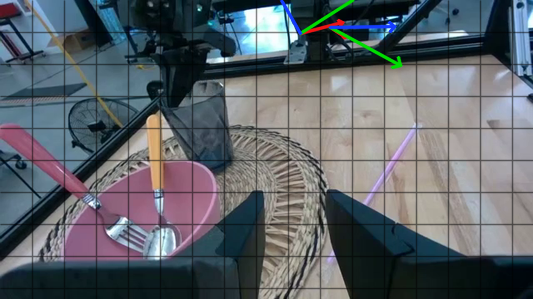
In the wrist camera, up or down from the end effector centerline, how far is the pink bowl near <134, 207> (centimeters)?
Approximately 11.4 cm down.
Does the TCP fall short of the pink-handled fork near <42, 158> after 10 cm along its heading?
Yes.
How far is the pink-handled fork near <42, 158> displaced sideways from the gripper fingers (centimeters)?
Should be 23.5 cm to the left.
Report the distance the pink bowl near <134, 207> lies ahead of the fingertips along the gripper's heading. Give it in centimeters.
17.7 cm in the pointing direction.
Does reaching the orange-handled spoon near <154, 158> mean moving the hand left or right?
Left.
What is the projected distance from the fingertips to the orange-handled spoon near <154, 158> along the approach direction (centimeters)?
Roughly 19.4 cm.
